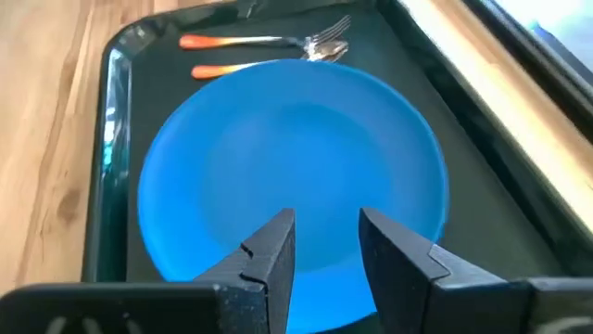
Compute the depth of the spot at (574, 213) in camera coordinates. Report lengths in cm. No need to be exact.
22cm

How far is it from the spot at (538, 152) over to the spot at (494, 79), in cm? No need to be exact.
10cm

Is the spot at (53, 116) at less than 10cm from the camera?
no

